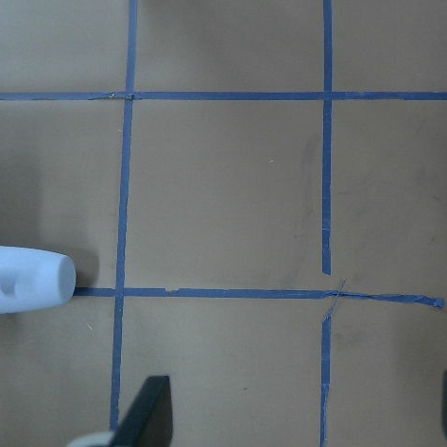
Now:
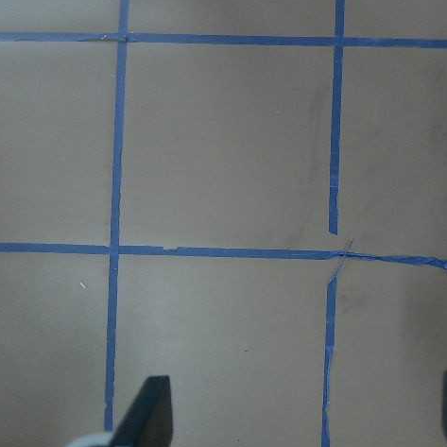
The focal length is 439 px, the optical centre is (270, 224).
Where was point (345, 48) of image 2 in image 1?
[333, 102]
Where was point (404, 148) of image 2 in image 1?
[391, 193]
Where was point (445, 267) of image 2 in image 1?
[435, 305]
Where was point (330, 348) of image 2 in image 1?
[326, 385]
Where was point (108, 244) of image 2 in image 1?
[113, 286]
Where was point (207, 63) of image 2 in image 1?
[206, 118]
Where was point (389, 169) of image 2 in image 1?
[378, 212]
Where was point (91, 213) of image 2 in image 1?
[98, 257]
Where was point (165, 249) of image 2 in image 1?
[168, 290]
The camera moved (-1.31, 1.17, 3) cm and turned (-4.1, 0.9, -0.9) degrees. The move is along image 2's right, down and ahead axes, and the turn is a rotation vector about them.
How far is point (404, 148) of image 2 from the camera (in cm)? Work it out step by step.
Match in image 1: (391, 193)
Lens distortion: small
With the camera's turn undone = (391, 193) rotated by (4.1, -0.9, 0.9) degrees = (385, 163)
Shift in x = 385 - 404 = -19 px
Pixels from centre = 385 - 270 = 115 px
Depth = (focal length * move right - pixels from centre * move ahead) / shift = (439 * (-1.31) - 115 * 3) / (-19) = (-575.09 - 345) / (-19) = -920.09 / (-19) = 48.4 cm
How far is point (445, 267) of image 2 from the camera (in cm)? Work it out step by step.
Match in image 1: (435, 305)
Lens distortion: small
With the camera's turn undone = (435, 305) rotated by (4.1, -0.9, 0.9) degrees = (424, 275)
Shift in x = 424 - 445 = -21 px
Pixels from centre = 424 - 270 = 154 px
Depth = (focal length * move right - pixels from centre * move ahead) / shift = (439 * (-1.31) - 154 * 3) / (-21) = (-575.09 - 462) / (-21) = -1037.09 / (-21) = 49.4 cm
